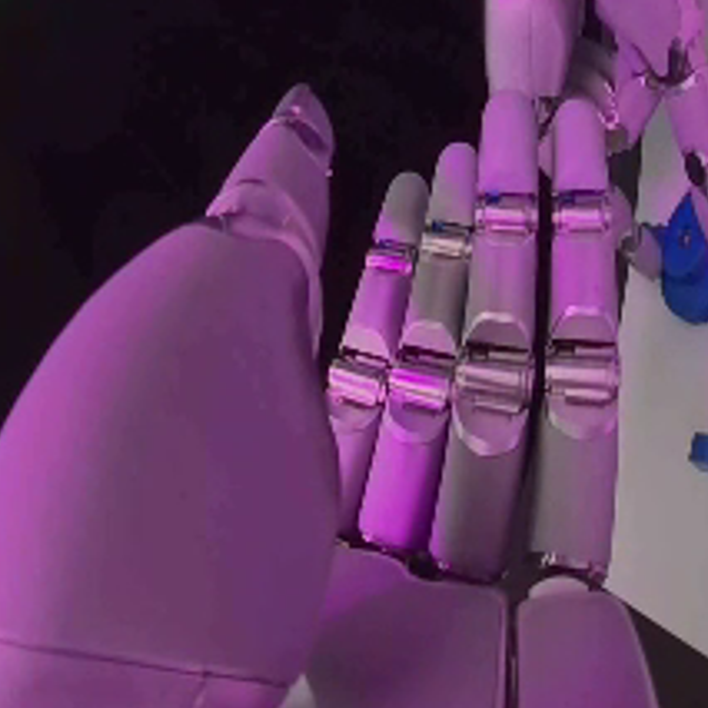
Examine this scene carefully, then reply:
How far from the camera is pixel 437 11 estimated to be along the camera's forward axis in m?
0.637

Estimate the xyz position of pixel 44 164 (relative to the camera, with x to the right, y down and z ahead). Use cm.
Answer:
(-52.4, -25.3, 61.9)

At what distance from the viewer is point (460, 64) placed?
0.625 metres

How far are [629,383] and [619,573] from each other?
0.283 feet

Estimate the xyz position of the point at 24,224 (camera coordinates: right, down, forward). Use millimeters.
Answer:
(-550, -165, 610)

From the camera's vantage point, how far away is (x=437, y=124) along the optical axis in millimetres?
616

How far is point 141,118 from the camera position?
62.3cm

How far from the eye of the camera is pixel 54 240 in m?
0.608

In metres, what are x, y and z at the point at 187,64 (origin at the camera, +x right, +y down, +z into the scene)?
(-0.260, -0.374, 0.630)

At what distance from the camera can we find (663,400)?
23.5cm

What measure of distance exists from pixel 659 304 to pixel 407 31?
55.0cm

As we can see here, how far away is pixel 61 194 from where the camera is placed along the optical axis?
0.614 m

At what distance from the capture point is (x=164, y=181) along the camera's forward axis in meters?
0.614

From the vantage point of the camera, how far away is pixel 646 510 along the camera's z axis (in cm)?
22.7

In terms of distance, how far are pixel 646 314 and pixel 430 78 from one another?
1.605 feet
